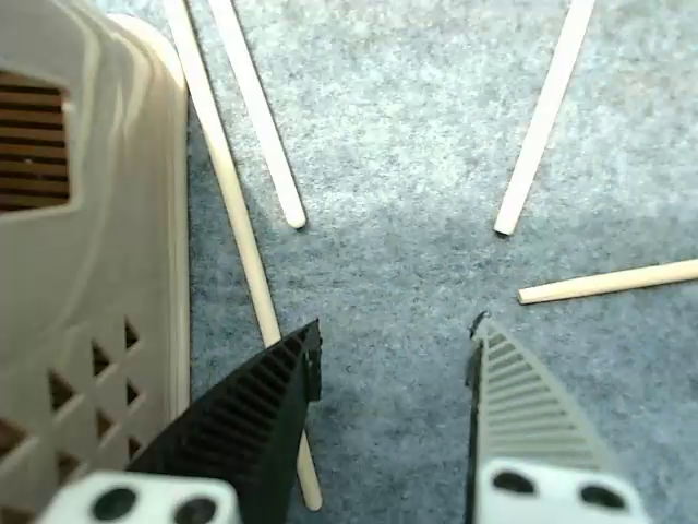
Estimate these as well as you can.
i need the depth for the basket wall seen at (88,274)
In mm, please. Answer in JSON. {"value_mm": 110}
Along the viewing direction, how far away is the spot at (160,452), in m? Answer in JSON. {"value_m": 0.088}
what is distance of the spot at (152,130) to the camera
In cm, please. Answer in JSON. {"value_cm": 13.9}
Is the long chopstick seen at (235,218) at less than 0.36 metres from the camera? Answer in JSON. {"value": true}
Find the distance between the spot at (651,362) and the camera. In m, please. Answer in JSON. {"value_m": 0.157}
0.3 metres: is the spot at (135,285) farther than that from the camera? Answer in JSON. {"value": false}
